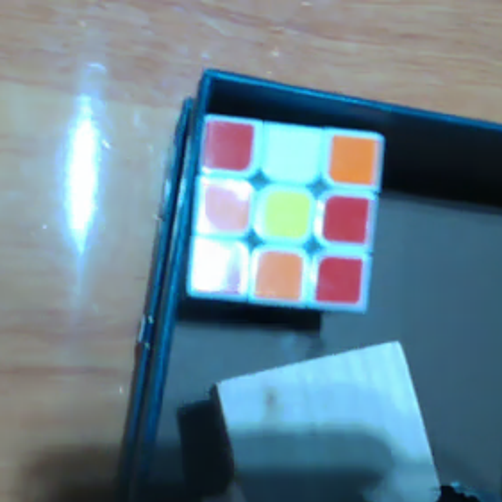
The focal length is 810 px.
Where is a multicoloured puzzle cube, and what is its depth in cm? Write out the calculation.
Position in the image: (288, 186)
Opposite edges: (194, 205), (374, 224)
Size in the image = √((374 − 194)² + (224 − 205)²) = 181 px
Real size ≈ 5.6 cm
Depth = focal length × real size / size in the image = 810 × 5.6 / 181 = 25.1 cm
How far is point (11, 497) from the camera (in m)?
0.296
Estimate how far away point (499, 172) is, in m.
0.276
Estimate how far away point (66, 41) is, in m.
0.293
